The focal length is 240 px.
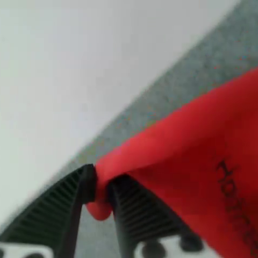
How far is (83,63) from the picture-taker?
282mm

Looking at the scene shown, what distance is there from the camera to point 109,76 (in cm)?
29.7

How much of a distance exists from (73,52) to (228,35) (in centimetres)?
18.0

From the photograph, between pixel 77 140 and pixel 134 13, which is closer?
pixel 134 13

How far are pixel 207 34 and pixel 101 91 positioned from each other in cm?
14.8

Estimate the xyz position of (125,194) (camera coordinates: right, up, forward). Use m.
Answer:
(-0.001, -0.029, 0.109)

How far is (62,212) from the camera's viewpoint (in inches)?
3.68

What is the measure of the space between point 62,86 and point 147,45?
4.45 inches

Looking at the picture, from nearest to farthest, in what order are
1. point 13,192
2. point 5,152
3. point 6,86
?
point 6,86, point 5,152, point 13,192

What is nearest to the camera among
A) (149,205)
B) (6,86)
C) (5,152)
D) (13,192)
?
(149,205)

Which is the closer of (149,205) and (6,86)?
(149,205)

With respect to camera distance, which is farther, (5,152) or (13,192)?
(13,192)

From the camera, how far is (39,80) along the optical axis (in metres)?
0.27

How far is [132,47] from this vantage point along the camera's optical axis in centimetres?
29.2

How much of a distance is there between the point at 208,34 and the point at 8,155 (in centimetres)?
28.9

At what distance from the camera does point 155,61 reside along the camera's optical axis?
306mm

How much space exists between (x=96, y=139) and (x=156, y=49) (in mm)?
136

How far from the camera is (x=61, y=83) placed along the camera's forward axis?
0.924 ft

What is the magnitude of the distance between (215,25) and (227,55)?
0.172ft

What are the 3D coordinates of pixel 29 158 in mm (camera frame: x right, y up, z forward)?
(-128, -38, 307)

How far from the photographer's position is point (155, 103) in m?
0.30

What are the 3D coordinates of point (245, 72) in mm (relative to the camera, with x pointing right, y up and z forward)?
(120, 58, 261)

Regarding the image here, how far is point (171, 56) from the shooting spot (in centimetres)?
31.0
